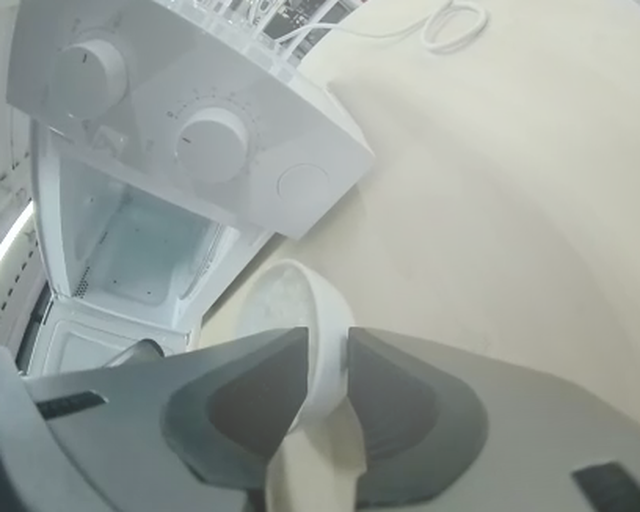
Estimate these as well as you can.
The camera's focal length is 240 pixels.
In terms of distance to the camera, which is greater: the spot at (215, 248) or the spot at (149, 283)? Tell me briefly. Probably the spot at (149, 283).
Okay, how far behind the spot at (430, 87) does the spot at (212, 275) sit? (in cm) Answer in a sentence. My estimate is 12.3 cm.
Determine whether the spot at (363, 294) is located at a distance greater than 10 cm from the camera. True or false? true
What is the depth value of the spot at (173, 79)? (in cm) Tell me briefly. Approximately 8.5 cm.
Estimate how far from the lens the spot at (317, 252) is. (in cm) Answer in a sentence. It's about 20.5 cm away.
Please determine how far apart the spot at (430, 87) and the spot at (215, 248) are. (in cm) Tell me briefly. About 29.5 cm.
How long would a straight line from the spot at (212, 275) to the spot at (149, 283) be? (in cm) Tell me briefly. Roughly 22.2 cm.
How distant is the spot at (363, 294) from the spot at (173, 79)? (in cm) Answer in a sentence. I'd say 16.3 cm.
